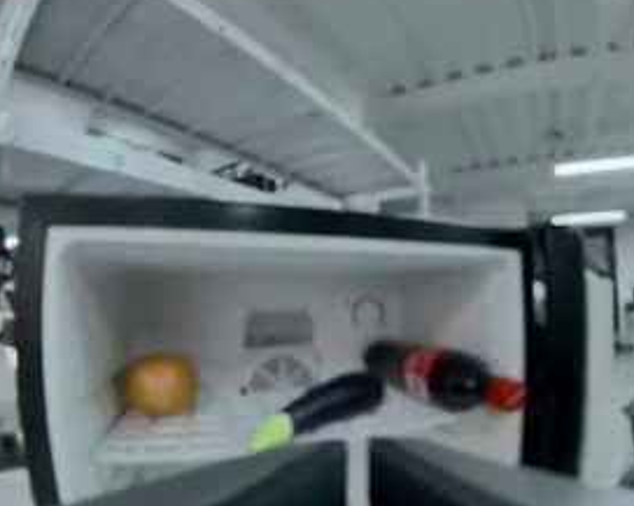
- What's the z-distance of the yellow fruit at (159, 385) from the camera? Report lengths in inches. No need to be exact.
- 11in
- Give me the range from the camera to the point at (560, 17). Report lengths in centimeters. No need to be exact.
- 164cm
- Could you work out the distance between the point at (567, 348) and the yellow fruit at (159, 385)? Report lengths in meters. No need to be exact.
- 0.36m
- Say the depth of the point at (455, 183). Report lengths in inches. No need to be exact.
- 172in
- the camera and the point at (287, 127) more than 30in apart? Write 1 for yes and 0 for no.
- 1
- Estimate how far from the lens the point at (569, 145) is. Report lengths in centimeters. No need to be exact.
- 321cm
